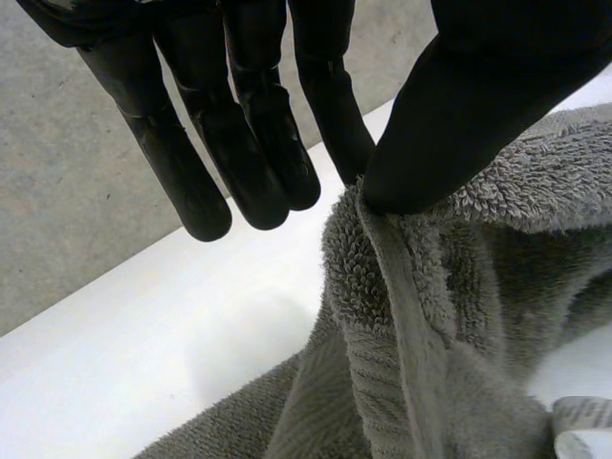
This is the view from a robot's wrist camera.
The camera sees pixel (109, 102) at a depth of 54.6 centimeters.
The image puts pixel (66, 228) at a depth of 55.4 centimeters.
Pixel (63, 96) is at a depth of 51.7 centimeters.
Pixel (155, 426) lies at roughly 25.6 centimeters from the camera.
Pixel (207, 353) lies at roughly 30.3 centimeters from the camera.
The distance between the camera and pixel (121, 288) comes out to 50.5 centimeters.
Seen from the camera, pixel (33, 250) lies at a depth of 54.0 centimeters.
